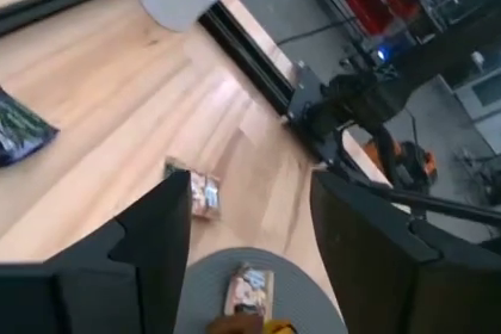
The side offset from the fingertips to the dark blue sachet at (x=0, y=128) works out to 18 cm left.
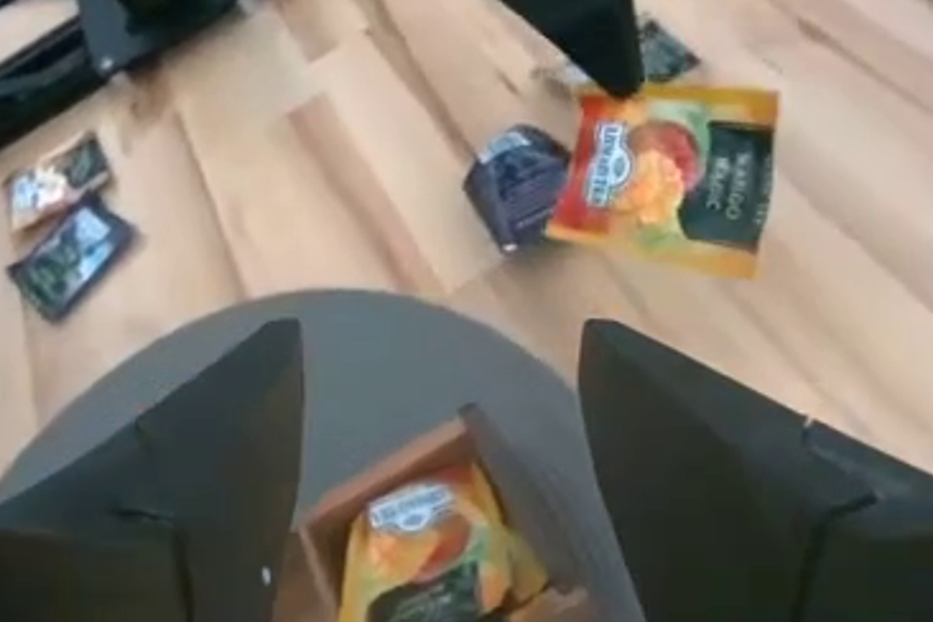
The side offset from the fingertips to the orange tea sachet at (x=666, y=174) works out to 10 cm right.
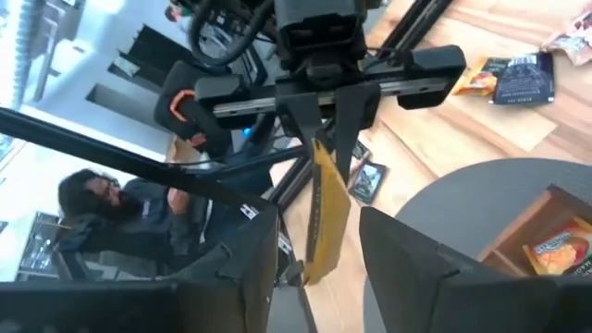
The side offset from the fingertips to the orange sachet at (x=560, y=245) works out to 23 cm right.
